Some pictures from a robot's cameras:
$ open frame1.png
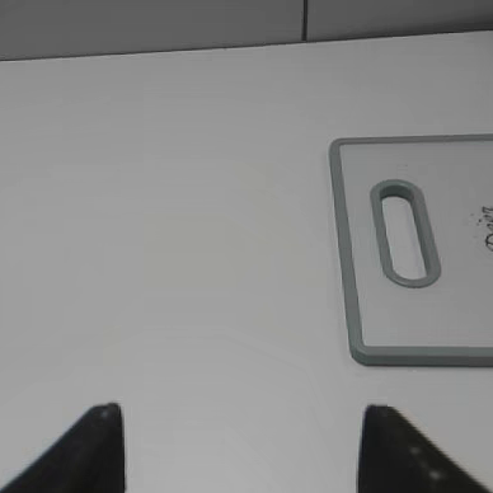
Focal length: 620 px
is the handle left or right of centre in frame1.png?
right

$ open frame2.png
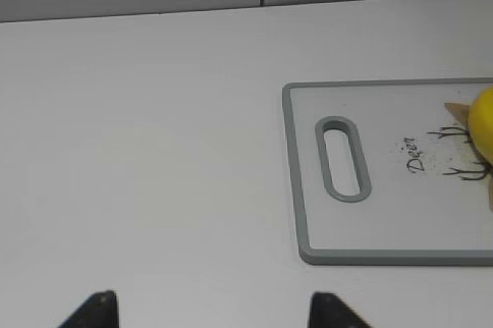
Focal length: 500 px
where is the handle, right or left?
right

